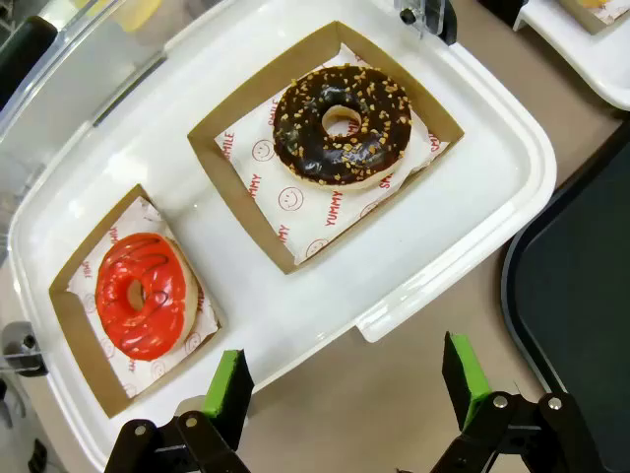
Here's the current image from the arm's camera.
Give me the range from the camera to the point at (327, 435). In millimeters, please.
232
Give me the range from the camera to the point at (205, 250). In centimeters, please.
25.8
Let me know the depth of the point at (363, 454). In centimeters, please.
22.6
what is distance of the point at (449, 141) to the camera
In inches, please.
8.6
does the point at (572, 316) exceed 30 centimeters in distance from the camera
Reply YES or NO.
NO
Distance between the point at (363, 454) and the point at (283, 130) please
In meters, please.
0.228
